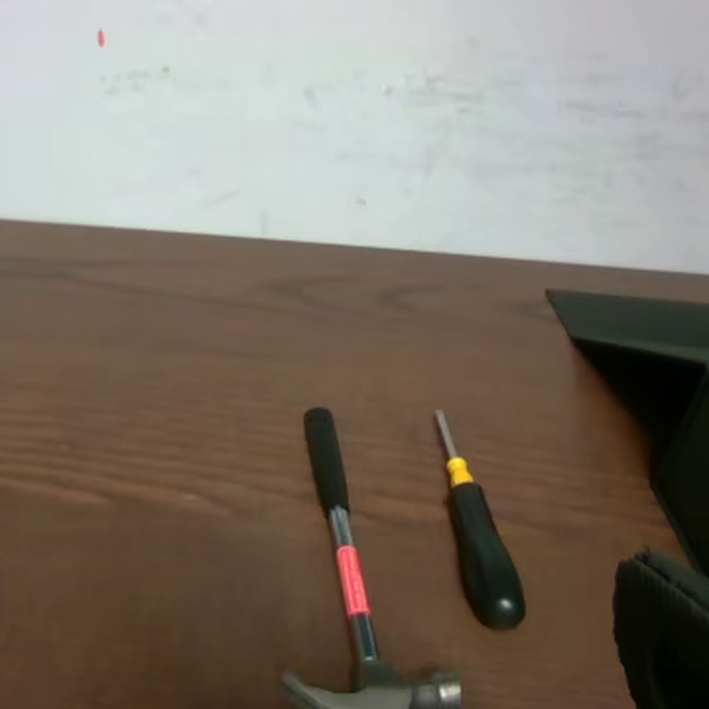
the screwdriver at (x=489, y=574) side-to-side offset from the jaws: right: 80 mm
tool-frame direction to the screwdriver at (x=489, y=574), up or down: down
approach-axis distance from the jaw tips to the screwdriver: 138 mm
